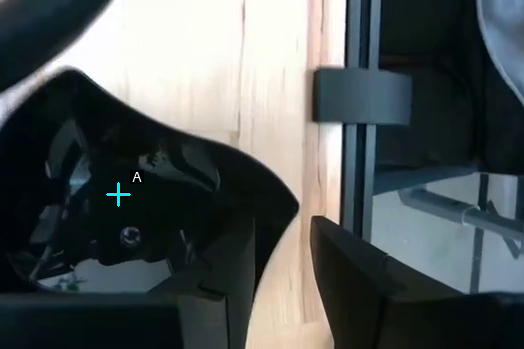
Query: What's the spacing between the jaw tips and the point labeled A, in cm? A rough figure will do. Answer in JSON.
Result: {"estimate_cm": 6}
